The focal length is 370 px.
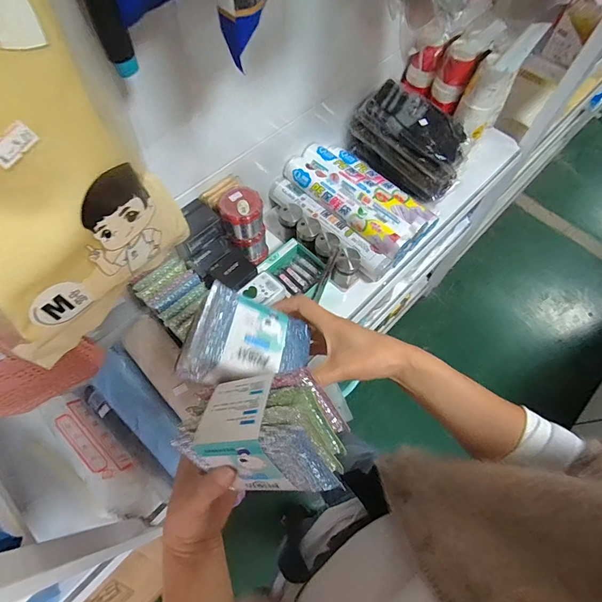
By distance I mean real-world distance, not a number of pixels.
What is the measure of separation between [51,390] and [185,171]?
0.35 m

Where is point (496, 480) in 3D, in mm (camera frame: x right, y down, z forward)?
(157, 144, 295)

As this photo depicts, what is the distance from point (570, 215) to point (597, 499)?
2.18 m

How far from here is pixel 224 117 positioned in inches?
22.75

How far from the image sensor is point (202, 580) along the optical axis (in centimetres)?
33.0

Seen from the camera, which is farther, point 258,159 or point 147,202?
point 258,159

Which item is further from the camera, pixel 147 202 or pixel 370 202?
pixel 370 202

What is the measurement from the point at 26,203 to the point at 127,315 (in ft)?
1.74

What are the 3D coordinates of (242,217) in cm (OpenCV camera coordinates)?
(-9.4, -13.4, 59.0)

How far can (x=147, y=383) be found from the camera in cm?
57.9

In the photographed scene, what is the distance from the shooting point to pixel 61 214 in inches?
8.13

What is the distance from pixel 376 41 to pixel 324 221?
345mm

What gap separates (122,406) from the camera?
0.56 meters

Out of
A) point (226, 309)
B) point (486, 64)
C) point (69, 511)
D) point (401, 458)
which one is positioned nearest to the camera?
point (226, 309)

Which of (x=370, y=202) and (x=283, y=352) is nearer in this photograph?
(x=283, y=352)

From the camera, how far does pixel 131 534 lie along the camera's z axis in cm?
48.8

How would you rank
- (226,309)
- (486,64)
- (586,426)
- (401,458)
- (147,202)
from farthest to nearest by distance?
1. (586,426)
2. (486,64)
3. (401,458)
4. (226,309)
5. (147,202)

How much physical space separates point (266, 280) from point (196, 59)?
30.9 cm

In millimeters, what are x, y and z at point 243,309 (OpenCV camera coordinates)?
(-61, 9, 386)

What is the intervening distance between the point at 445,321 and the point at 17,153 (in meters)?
1.62

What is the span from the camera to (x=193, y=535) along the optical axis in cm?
33.5

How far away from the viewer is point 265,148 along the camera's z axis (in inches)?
29.43

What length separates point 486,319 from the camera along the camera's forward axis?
1597 mm
